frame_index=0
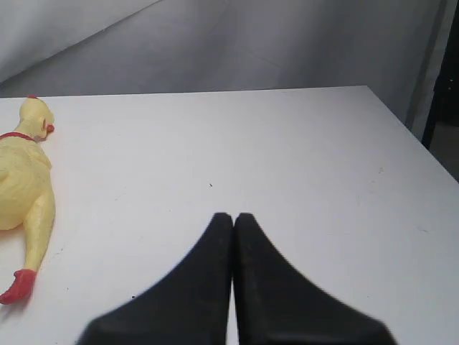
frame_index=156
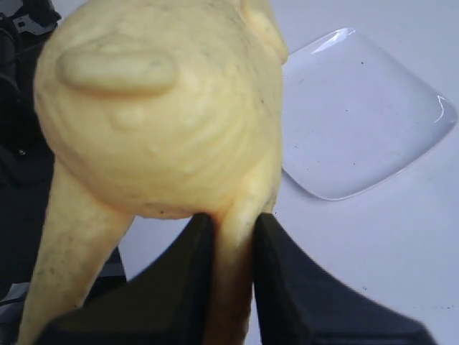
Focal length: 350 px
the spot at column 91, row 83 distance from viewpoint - 8.8 centimeters
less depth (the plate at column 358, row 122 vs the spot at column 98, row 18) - The spot at column 98, row 18
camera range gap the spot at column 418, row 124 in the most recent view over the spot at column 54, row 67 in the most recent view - 39.3 centimeters
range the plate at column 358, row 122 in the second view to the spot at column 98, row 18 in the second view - 45.5 centimeters
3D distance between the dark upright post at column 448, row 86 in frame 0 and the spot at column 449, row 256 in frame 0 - 66.8 centimeters
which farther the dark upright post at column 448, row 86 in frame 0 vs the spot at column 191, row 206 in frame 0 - The dark upright post at column 448, row 86 in frame 0
